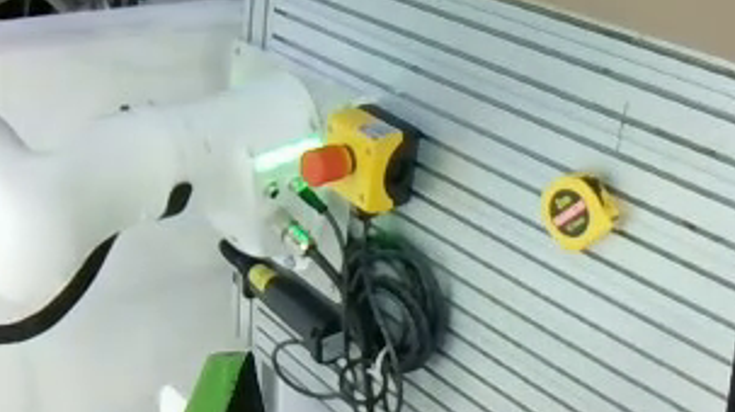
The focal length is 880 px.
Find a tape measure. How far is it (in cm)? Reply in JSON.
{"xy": [576, 204], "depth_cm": 69.9}
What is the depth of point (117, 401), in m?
2.047
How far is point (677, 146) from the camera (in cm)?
64.0
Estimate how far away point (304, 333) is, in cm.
94.8
